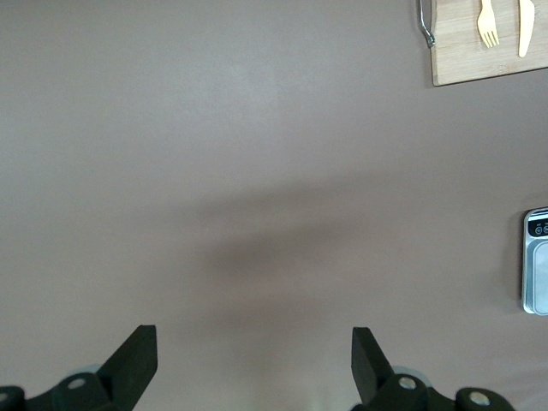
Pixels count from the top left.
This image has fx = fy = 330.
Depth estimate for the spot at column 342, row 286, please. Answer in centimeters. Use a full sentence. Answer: Seen from the camera, the spot at column 342, row 286 lies at a depth of 60.7 cm.
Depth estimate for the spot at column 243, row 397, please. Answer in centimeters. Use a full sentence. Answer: Seen from the camera, the spot at column 243, row 397 lies at a depth of 65.1 cm.
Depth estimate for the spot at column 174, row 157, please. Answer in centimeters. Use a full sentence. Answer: Seen from the camera, the spot at column 174, row 157 lies at a depth of 54.0 cm.
